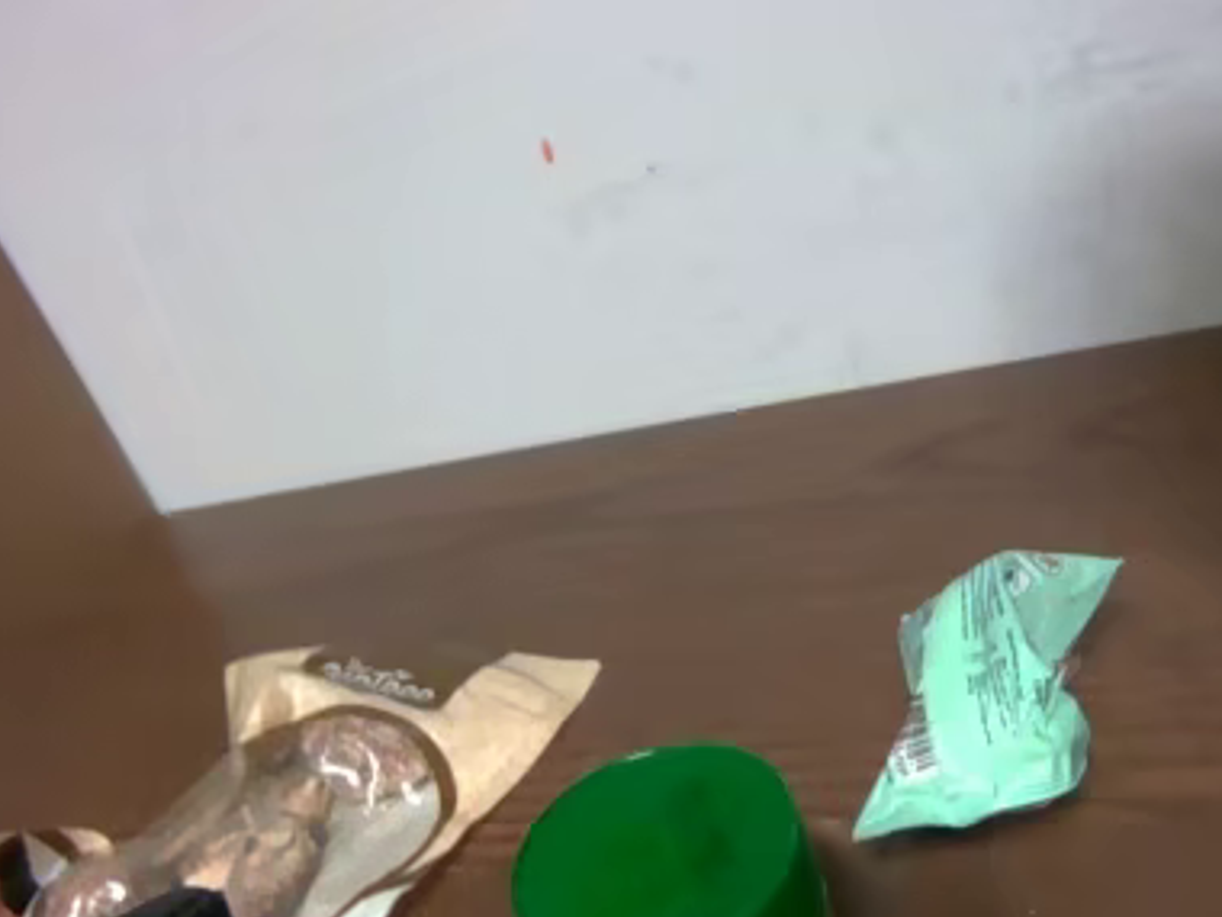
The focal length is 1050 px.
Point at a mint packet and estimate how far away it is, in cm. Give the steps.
Pixel: (988, 744)
Edge pixels: (908, 687), (1083, 714)
Apparent size = sqrt((1083 - 908)**2 + (714 - 687)**2) = 177 px
Real size ~ 5.0 cm
Depth = focal length * real size / apparent size = 1050 * 5.0 / 177 = 29.7 cm
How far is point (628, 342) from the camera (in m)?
0.624
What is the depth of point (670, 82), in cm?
54.0
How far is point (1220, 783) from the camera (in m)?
0.311
